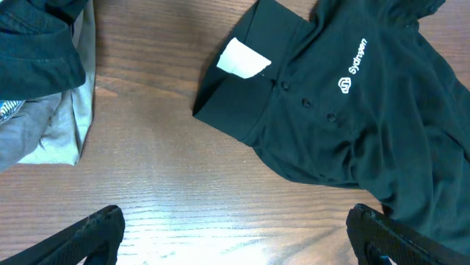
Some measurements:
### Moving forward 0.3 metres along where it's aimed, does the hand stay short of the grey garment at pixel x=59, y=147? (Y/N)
N

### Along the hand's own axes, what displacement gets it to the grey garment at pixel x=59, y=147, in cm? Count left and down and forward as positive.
(17.4, 4.3, 13.1)

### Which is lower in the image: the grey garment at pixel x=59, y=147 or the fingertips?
the fingertips

